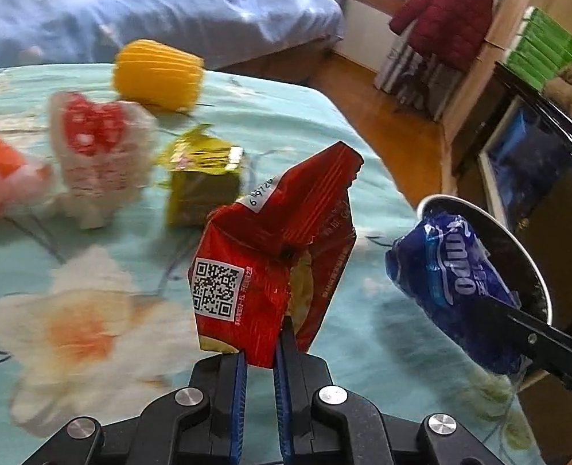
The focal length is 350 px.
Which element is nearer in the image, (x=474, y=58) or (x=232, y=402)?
(x=232, y=402)

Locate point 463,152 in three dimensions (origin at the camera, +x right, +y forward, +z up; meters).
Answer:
(0.690, 1.273, 0.311)

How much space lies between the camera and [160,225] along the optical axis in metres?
0.206

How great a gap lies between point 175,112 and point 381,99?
2081 millimetres

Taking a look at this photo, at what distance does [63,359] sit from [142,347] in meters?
0.038

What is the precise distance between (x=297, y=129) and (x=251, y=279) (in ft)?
0.863

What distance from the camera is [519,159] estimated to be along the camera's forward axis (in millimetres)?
817

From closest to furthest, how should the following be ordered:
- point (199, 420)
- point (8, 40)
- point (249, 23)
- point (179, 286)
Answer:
point (199, 420), point (179, 286), point (8, 40), point (249, 23)

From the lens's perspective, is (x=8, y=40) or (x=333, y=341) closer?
(x=333, y=341)

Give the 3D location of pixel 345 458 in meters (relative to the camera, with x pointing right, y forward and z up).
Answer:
(0.012, 0.061, -0.044)

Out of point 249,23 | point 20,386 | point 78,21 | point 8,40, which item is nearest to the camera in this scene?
point 20,386

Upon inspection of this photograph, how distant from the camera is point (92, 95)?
288mm

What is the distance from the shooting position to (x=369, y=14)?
6.835 feet

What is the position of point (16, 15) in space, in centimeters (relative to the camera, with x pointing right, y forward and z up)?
(-35.7, 32.5, 30.1)

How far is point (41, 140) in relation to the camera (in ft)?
0.744

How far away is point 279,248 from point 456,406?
0.150 metres

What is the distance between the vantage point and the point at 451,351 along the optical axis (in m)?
0.201

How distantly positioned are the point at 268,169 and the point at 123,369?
189mm

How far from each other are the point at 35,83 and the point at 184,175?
25.3cm

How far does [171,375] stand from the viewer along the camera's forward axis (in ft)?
0.478

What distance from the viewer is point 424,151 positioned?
1.759 metres

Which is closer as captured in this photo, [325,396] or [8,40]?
[325,396]

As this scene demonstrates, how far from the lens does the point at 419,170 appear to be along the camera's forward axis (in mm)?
1554
